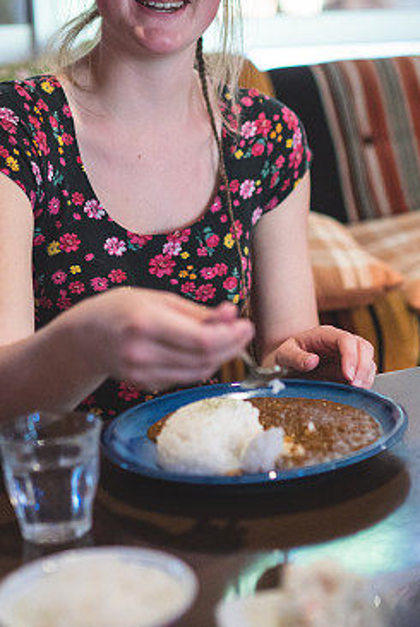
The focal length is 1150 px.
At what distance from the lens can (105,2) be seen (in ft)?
4.82

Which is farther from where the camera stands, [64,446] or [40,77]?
[40,77]

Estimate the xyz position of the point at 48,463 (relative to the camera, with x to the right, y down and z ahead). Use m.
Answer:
(-0.12, 0.11, 0.90)

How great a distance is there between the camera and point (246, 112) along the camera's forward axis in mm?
1643

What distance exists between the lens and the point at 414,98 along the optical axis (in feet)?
10.4

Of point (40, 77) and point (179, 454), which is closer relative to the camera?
point (179, 454)

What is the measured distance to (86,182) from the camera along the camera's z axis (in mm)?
1472

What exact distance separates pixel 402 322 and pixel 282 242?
2.78ft

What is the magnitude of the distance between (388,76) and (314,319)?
1729 mm

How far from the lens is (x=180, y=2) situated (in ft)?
4.76

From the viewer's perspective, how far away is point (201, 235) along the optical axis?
1.53 meters

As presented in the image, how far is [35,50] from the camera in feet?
11.1

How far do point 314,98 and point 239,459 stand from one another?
2.23m

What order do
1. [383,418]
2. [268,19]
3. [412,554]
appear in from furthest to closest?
[268,19], [383,418], [412,554]

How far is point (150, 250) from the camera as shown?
150 centimetres

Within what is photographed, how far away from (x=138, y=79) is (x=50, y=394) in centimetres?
63

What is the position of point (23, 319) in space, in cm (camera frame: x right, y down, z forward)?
(-20, 1, 125)

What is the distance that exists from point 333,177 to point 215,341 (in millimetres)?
2353

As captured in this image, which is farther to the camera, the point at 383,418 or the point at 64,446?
the point at 383,418

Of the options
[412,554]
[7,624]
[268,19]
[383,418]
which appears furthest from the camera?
[268,19]

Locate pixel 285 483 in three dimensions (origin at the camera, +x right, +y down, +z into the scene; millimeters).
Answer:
(64, 142, 974)

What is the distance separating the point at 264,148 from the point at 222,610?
1.00 m

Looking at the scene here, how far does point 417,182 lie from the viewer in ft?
10.3
